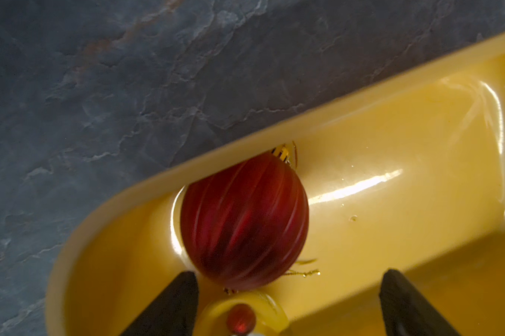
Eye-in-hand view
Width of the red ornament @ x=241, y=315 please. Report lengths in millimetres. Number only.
14
